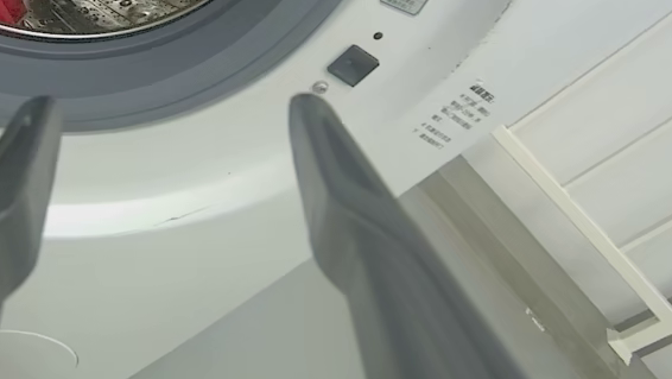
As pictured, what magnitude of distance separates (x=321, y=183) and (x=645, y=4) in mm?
307

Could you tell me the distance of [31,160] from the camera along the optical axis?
0.085 metres

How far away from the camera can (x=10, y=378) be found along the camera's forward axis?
1.672 feet

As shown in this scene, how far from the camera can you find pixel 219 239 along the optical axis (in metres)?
0.407

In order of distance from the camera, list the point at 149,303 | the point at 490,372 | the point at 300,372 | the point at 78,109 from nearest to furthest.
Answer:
the point at 490,372, the point at 78,109, the point at 149,303, the point at 300,372

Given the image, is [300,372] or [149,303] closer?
[149,303]

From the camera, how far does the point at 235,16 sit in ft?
1.049

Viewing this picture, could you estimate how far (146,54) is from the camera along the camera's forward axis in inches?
13.39

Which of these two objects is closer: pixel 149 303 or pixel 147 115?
pixel 147 115

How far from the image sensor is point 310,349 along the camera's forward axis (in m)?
0.957

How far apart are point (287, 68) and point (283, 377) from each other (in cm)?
63.9

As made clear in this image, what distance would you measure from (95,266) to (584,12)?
0.341 metres

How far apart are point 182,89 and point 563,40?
0.209 meters

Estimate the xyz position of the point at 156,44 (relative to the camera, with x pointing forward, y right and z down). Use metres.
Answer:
(0.344, -0.110, -0.089)

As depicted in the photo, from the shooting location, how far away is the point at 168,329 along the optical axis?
19.40 inches

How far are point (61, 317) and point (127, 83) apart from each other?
22.5 cm

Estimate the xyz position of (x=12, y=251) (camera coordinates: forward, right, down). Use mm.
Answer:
(79, -46, 10)

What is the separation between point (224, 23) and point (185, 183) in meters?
0.115

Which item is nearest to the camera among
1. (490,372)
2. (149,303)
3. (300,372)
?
(490,372)

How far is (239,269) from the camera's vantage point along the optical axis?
1.449 feet

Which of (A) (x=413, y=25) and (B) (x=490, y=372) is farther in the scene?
(A) (x=413, y=25)

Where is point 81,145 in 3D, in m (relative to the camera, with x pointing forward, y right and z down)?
(0.341, -0.156, -0.024)

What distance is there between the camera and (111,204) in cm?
37.8
